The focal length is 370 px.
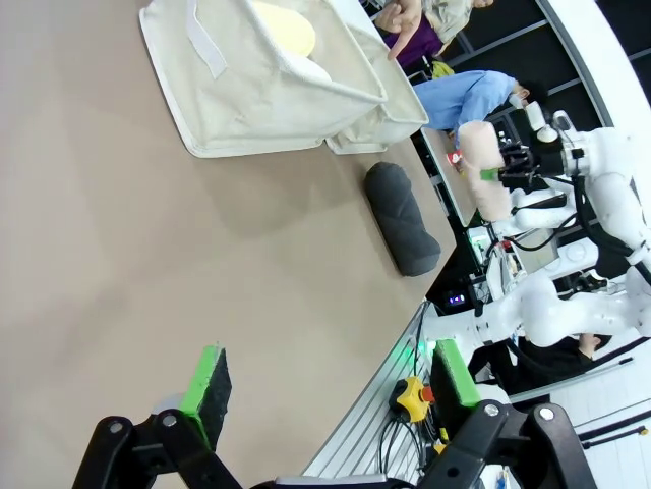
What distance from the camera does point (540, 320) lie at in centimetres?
77.8

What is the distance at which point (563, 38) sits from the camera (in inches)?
122.63

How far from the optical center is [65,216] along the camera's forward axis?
0.725 feet

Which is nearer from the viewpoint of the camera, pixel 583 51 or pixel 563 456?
pixel 563 456

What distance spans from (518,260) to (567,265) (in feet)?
5.187

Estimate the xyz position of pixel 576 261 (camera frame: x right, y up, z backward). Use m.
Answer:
(2.955, -0.126, -3.638)

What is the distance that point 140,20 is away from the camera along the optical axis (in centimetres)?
33.2

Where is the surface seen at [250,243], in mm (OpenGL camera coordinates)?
(-77, 7, -377)

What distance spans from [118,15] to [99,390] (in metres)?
0.383

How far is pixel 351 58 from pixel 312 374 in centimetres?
45.1

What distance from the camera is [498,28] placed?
138.64 inches

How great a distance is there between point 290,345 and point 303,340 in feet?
0.078

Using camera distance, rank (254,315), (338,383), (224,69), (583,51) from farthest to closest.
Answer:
(583,51) > (338,383) > (254,315) > (224,69)

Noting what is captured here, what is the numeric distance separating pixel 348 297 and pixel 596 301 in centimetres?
69.1

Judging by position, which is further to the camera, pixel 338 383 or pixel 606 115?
pixel 606 115

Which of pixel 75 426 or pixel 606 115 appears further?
pixel 606 115

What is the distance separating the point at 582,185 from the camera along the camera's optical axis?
0.607 metres

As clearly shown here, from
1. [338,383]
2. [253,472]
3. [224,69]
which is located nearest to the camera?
[253,472]

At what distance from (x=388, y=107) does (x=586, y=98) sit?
160.30 inches

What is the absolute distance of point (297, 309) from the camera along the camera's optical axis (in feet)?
1.315

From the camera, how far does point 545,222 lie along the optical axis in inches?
69.87

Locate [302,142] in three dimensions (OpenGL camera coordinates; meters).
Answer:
(-0.032, 0.155, -0.512)

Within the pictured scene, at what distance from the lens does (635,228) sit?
0.533 meters
